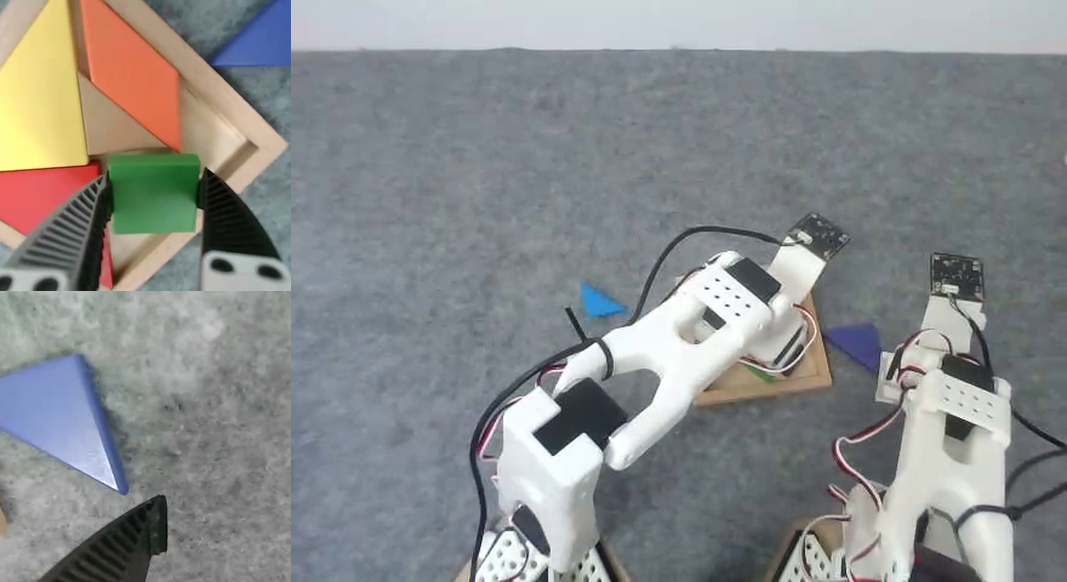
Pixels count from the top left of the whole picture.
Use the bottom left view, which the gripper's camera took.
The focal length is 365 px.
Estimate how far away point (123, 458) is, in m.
0.132
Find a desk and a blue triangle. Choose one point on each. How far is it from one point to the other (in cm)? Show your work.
Desk: pixel (248, 377), depth ≈ 12.9 cm
Blue triangle: pixel (55, 422), depth ≈ 12.2 cm
Offset across the image ≈ 6.7 cm
Depth offset = 12.9 − 12.2 = 0.7 cm
Distance = √(offset across the image² + depth offset²) = √(6.7² + 0.7²) = 6.7 cm
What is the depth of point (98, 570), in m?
0.092
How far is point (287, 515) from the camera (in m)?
0.137
